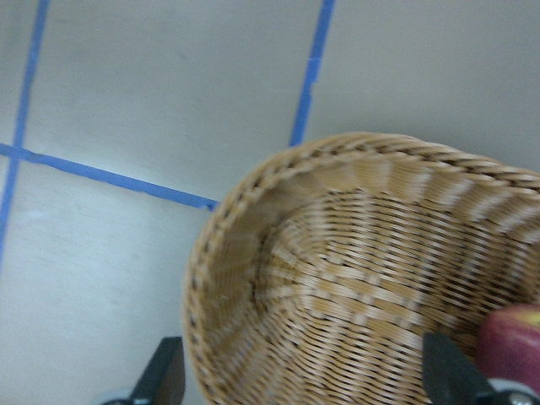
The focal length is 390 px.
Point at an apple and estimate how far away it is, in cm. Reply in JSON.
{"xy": [509, 337], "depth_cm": 26.7}
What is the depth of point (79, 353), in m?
0.350
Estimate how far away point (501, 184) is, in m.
0.236
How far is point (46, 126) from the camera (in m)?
0.340
